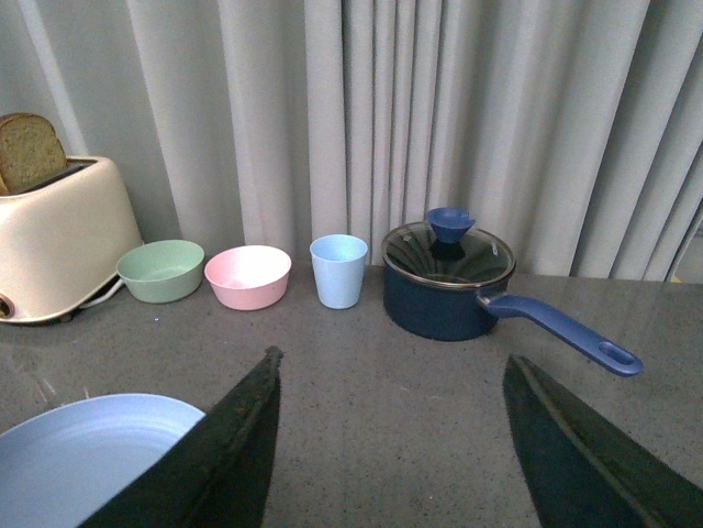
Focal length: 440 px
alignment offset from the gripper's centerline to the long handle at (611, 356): right 21.5 cm / down 18.3 cm
